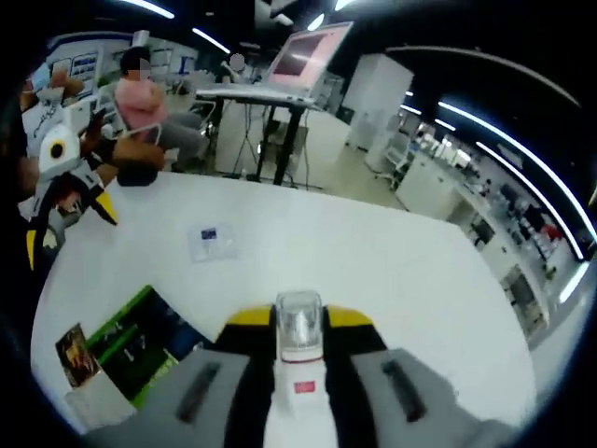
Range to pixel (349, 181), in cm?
254.1 centimetres

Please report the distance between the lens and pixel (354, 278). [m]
0.275 metres

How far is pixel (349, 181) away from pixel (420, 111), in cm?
318.9 centimetres

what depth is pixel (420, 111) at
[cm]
346.2 centimetres

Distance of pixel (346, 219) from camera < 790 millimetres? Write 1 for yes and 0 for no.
1

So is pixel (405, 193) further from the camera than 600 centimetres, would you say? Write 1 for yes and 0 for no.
0

